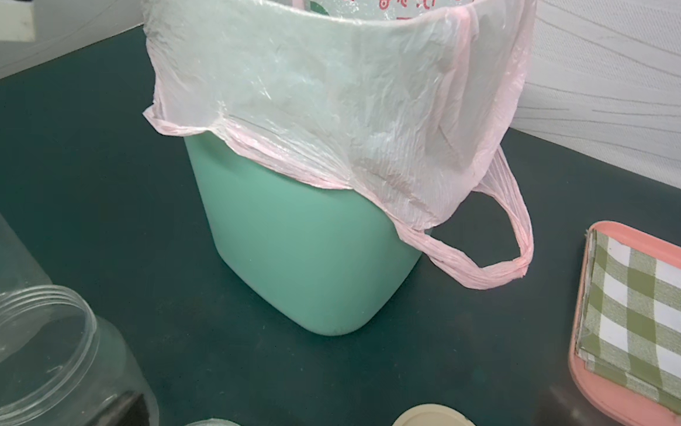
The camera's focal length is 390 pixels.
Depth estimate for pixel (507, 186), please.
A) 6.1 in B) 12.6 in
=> B) 12.6 in
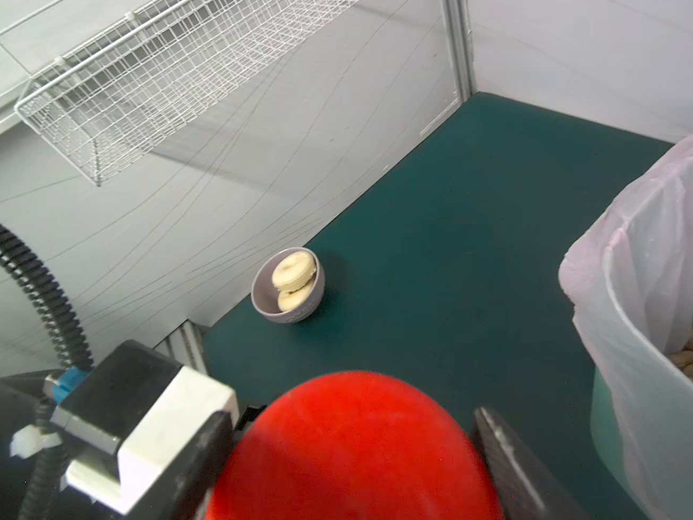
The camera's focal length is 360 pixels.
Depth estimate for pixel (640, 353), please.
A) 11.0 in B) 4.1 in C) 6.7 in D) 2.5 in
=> C) 6.7 in
